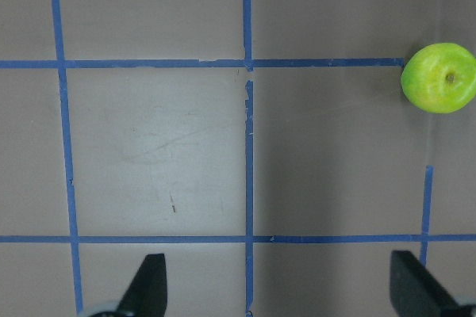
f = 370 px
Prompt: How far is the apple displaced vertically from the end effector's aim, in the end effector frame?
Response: 85mm up

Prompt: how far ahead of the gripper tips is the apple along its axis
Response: 255mm

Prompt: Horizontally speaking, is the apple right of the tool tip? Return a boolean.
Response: true

